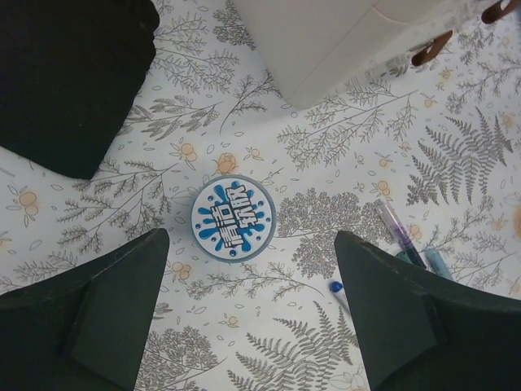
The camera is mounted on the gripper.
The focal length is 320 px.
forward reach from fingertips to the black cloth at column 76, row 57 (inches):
6.5
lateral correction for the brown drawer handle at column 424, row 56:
right
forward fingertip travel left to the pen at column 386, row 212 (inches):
4.8
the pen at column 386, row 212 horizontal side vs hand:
right
